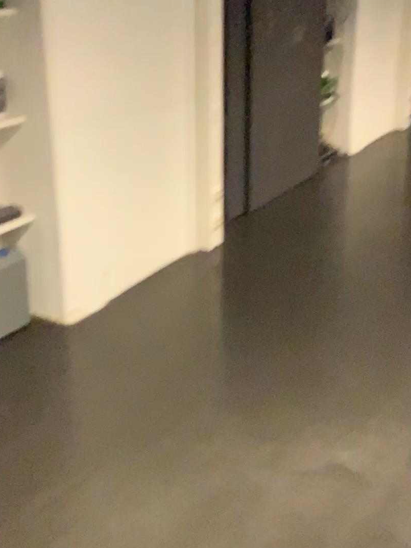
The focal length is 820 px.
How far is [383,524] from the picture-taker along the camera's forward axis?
2.30 m

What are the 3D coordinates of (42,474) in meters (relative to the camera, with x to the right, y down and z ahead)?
(-0.49, 0.59, 2.49)

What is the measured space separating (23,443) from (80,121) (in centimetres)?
128

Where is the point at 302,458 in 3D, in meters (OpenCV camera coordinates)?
(0.30, 0.57, 2.57)

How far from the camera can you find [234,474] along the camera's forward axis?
2487mm

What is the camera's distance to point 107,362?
3130 millimetres

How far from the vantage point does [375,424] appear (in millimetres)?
2760

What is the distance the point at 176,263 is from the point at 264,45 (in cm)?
146

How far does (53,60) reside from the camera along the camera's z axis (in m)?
3.00

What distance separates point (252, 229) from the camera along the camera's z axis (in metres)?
4.53

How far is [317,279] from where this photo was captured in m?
3.89

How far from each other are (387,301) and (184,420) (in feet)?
4.24

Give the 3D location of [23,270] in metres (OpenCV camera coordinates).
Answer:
(-0.75, -0.01, 3.39)

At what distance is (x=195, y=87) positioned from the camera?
3.95 m

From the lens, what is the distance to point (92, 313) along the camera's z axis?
353 centimetres

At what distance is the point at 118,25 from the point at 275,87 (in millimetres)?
1636
